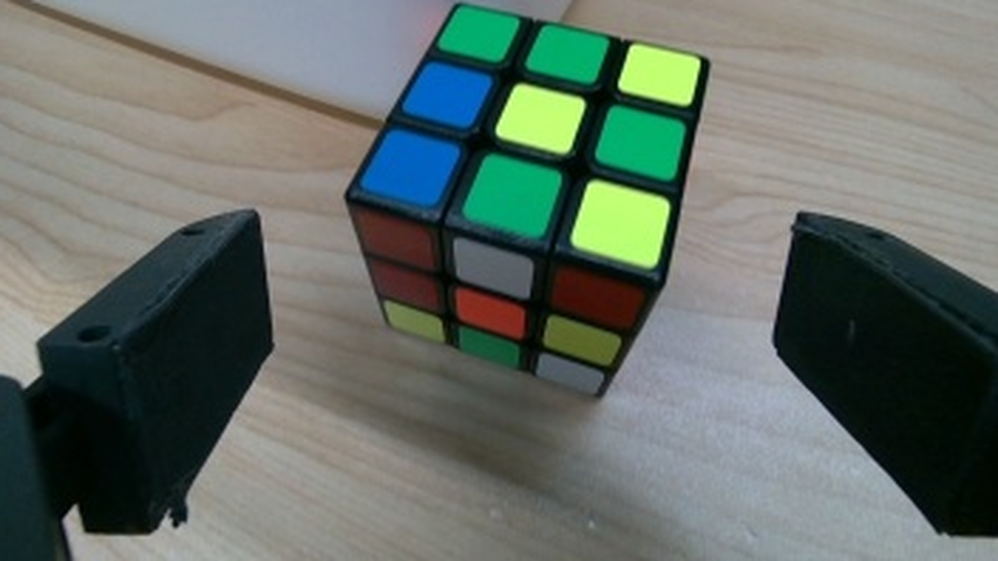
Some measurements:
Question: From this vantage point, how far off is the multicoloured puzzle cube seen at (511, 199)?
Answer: 10.6 cm.

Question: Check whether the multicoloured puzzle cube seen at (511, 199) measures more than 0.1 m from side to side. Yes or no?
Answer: No.

